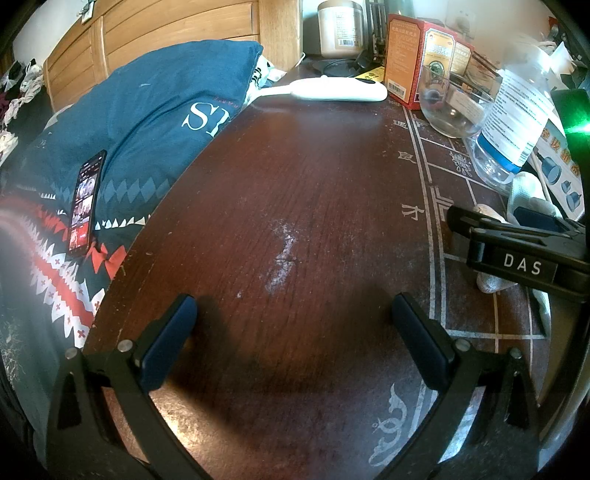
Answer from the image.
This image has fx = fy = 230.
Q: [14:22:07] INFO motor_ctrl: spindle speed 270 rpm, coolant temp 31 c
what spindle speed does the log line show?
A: 270 rpm
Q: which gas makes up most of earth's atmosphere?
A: nitrogen
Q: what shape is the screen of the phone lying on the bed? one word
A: rectangular
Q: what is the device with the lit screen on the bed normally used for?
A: making calls and using apps
Q: Depth check: which is nearer the camera, the spot at pixel (239,182) or the spot at pixel (168,377)? Reply in plain English.
A: The spot at pixel (168,377) is closer to the camera.
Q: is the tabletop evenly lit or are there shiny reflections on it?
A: it has shiny reflections, with a bright glare near the bottom left.
